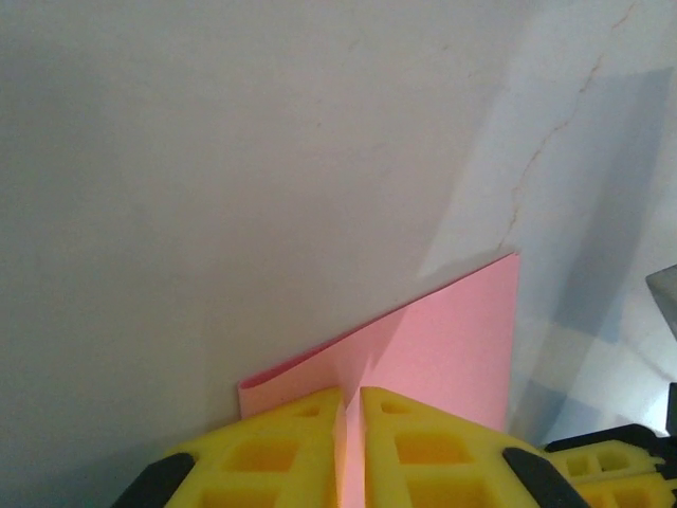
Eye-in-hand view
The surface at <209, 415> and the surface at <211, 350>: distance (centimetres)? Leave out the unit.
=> 1.2
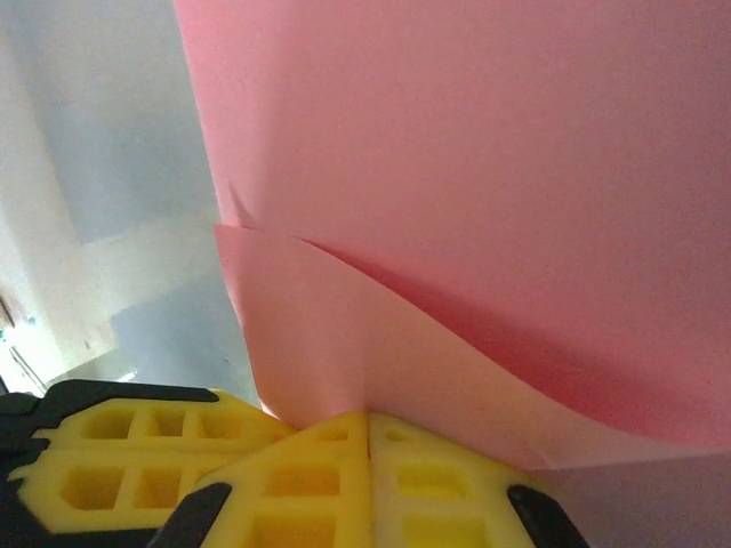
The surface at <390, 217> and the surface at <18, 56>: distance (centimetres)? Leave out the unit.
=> 15.6
